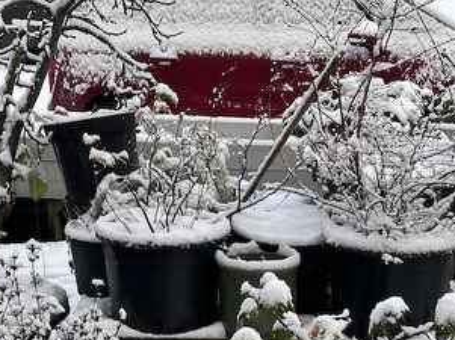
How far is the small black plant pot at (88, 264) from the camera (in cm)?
391.6
